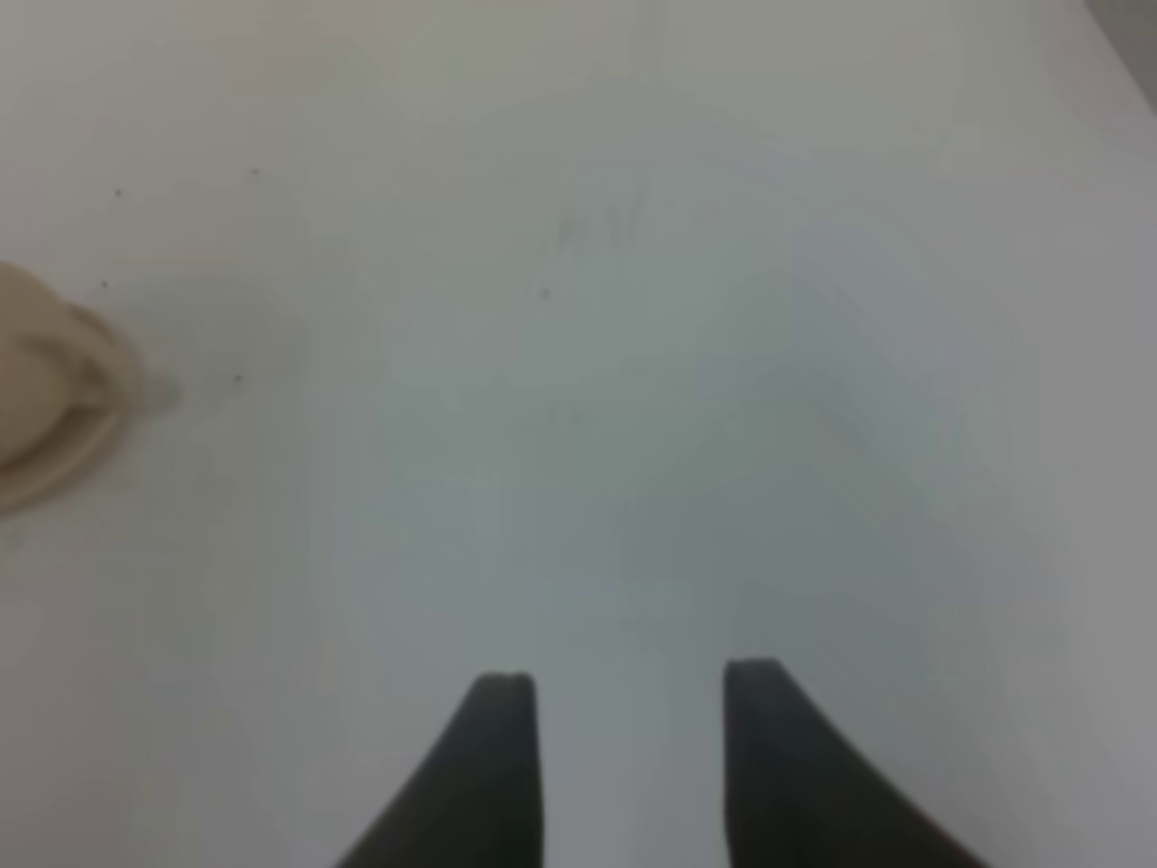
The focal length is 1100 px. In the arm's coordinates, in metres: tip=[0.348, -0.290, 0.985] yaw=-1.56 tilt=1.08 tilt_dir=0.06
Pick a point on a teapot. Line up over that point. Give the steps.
Teapot: at (38, 380)
Going straight down, the gripper lands: below the picture
Gap right in the picture: about -0.215 m
Gap up in the picture: about 0.230 m
Picture right, in the arm's axes = (cos(yaw), sin(yaw)) = (cos(-1.56), sin(-1.56)) = (0.011, -1.000)
Picture up, in the arm's axes = (-sin(yaw), cos(yaw)) = (1.000, 0.011)
Move = gap right * picture right + gap up * picture up = -0.215 * (0.011, -1.000) + 0.230 * (1.000, 0.011) = (0.228, 0.218) m
New position = tip + move = (0.348, -0.290) + (0.228, 0.218) = (0.576, -0.072) m
Distance to move = sqrt(0.228^2 + 0.218^2) = 0.315 m
Lined up to begin with (within 0.02 m)? 0.315 >= 0.02, so no
